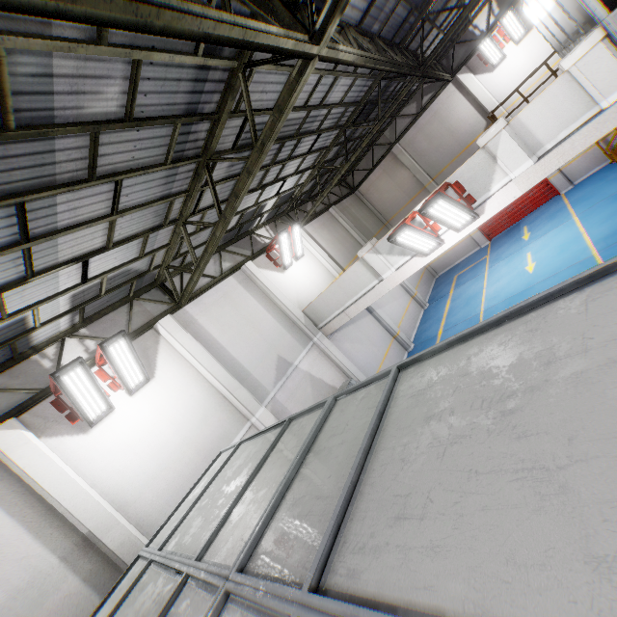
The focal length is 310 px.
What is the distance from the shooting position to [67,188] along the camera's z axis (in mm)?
4402

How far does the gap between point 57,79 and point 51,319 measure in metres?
5.29

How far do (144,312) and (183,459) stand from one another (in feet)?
13.8

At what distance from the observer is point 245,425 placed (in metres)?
8.93

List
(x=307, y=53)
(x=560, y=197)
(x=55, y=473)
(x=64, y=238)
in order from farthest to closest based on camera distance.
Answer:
(x=560, y=197) > (x=55, y=473) > (x=64, y=238) > (x=307, y=53)

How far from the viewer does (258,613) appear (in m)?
1.90

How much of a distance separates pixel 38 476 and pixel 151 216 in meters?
5.63

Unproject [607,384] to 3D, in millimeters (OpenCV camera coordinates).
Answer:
(1303, 329, 1343)

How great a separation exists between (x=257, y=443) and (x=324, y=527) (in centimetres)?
308

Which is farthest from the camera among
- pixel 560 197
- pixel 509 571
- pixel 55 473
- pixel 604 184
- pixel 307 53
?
pixel 560 197

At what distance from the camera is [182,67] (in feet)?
14.4

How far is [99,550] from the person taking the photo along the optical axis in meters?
6.12

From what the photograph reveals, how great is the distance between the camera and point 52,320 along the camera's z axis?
22.2ft

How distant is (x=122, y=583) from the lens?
463 cm

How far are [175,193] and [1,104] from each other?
3.67 m

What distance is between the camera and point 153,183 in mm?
5906

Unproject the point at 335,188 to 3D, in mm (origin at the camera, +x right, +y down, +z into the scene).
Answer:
(1738, -7593, 19516)

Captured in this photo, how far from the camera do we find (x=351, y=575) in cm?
160

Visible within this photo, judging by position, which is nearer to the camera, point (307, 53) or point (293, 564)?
point (293, 564)

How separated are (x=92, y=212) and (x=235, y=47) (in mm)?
3719

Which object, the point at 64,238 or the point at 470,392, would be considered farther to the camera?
the point at 64,238

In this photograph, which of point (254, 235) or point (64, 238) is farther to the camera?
point (254, 235)

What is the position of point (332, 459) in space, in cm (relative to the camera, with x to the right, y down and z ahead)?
(21, 132, 269)
